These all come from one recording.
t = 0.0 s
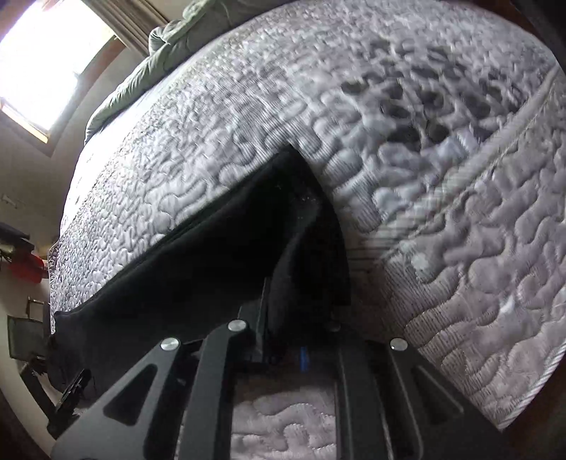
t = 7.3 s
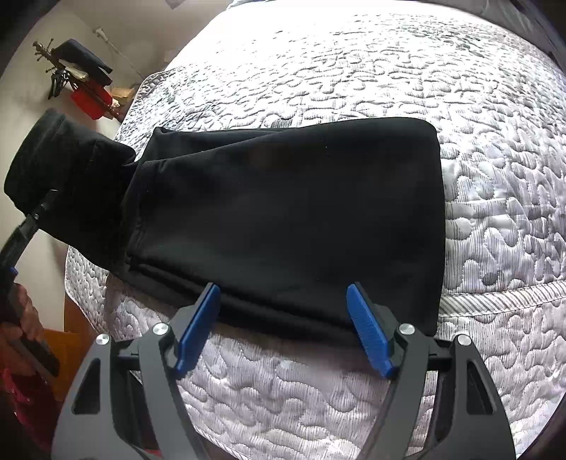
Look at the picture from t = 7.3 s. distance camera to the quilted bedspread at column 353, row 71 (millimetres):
202
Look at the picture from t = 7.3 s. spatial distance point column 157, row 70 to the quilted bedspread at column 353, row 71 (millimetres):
2470
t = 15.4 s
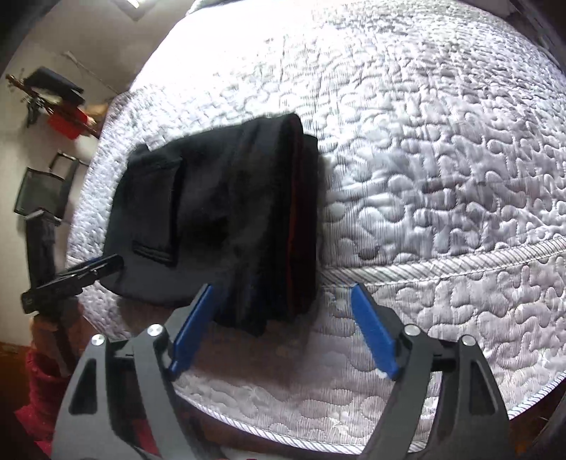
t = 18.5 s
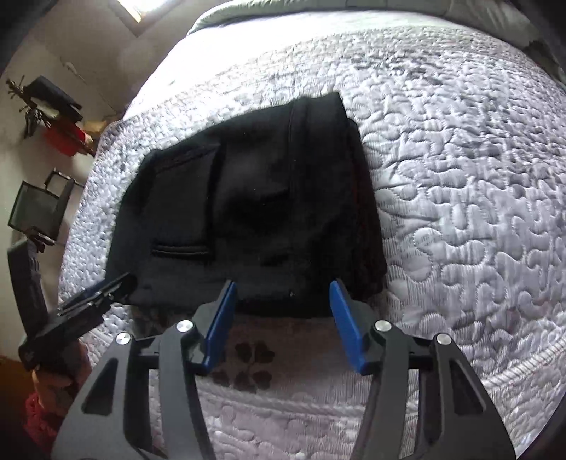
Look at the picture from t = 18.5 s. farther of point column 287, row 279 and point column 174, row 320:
point column 174, row 320
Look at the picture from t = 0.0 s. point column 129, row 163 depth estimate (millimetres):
313
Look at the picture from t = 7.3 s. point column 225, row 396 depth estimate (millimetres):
137
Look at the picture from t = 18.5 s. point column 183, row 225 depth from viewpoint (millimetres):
171
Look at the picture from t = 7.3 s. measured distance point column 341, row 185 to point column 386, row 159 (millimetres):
35
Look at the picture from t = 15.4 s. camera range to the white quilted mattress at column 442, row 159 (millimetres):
149
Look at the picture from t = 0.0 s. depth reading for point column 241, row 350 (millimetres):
70
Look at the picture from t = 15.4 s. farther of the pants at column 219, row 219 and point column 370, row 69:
point column 370, row 69
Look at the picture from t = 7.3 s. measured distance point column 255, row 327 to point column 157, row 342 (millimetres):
91
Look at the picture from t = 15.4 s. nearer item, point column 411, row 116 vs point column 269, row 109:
point column 411, row 116
